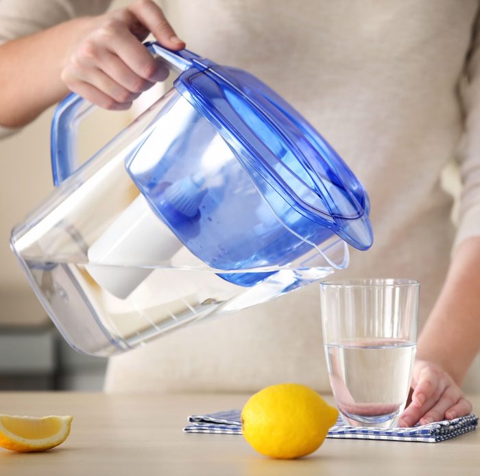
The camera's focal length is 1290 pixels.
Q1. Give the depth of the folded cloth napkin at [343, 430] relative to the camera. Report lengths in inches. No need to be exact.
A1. 41 inches

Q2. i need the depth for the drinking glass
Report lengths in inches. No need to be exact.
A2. 40 inches

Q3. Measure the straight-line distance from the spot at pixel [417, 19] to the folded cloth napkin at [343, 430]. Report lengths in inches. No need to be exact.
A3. 23 inches

